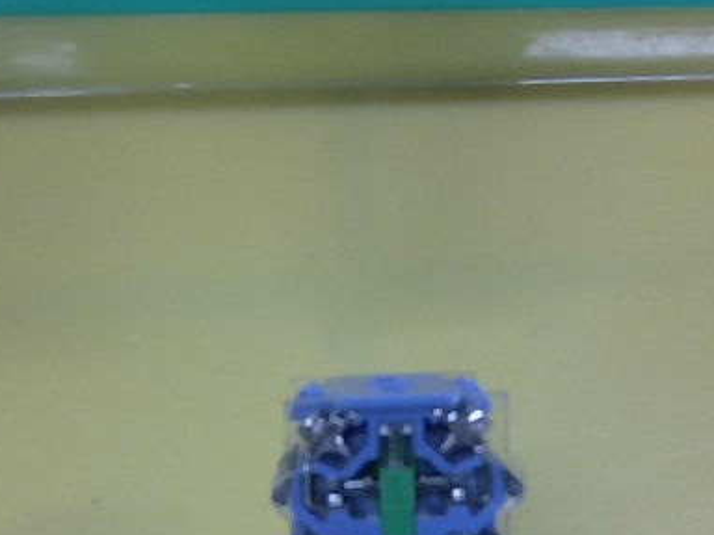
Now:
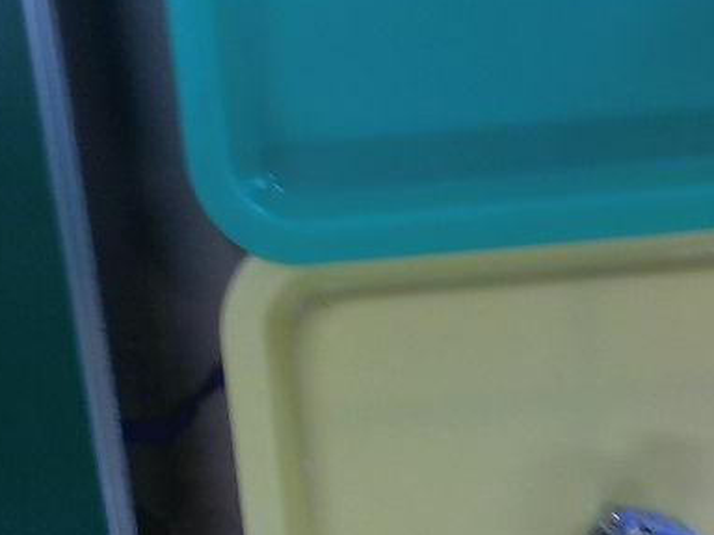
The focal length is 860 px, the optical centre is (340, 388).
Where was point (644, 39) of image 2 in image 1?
out of view
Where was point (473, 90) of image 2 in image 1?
out of view
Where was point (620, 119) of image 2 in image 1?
out of view
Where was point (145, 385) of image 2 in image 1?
out of view
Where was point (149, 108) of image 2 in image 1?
out of view
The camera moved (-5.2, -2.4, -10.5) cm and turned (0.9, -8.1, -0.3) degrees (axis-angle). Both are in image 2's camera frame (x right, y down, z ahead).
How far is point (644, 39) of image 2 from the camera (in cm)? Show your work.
In image 1: out of view, so can't triangulate
Estimated depth ≈ 29.9 cm
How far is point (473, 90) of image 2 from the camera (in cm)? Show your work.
In image 1: out of view, so can't triangulate
Estimated depth ≈ 30.1 cm
